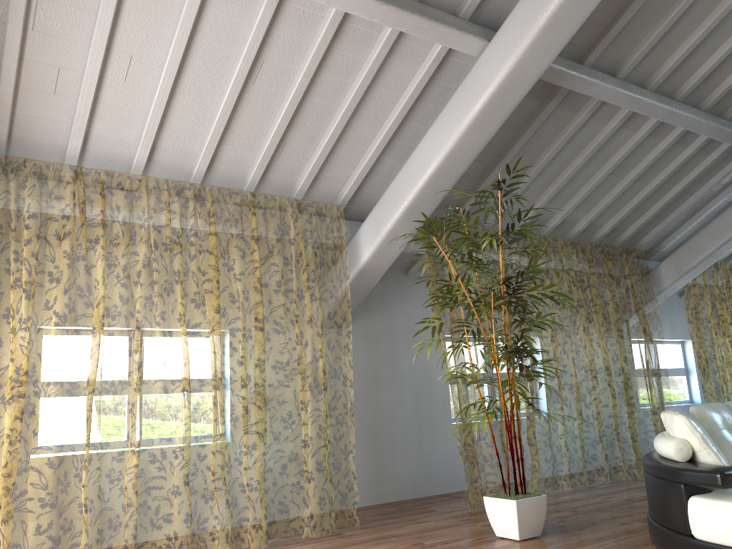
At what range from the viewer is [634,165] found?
639 centimetres

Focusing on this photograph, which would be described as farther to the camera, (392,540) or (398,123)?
(398,123)

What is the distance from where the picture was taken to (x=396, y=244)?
17.2 ft

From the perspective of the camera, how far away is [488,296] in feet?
14.3

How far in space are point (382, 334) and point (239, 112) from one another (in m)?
2.81

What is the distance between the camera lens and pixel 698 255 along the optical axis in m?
7.37

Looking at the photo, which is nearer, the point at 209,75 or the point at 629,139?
the point at 209,75

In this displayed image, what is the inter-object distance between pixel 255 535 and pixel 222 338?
10.7 ft

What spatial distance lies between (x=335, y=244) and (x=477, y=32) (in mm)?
6862

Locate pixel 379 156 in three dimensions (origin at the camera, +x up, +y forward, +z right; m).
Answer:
(0.97, 5.19, 0.11)

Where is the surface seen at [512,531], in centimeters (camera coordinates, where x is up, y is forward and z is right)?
(-167, 413, 95)

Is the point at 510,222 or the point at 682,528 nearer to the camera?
the point at 682,528

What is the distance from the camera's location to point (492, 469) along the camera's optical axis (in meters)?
9.35

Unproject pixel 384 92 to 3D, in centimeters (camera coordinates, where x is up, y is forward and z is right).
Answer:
(134, 466, 13)

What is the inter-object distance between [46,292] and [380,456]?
25.4 feet

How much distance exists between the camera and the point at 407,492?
6.16 metres

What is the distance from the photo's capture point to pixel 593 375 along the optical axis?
13.8 m

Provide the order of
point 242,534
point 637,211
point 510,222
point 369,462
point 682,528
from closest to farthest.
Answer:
point 682,528, point 369,462, point 510,222, point 637,211, point 242,534

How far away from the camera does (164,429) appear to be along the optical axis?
34.8ft

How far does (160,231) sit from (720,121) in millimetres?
8837

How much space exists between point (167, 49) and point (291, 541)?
3392mm

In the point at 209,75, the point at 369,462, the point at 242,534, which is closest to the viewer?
the point at 209,75

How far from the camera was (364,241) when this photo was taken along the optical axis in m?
5.31
